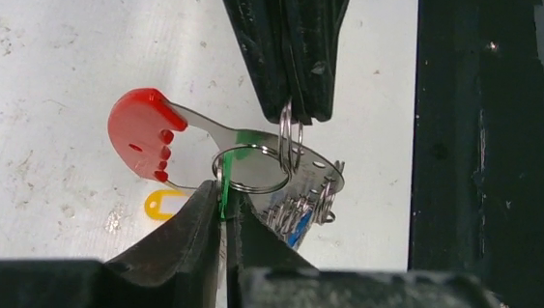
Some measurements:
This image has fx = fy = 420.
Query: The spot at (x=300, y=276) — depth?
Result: 0.034 m
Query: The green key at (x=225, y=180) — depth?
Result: 0.142 m
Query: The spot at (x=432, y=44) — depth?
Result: 0.405 m
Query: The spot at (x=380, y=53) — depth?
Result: 0.389 m
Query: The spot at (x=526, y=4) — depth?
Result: 0.450 m
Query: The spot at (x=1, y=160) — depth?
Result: 0.282 m
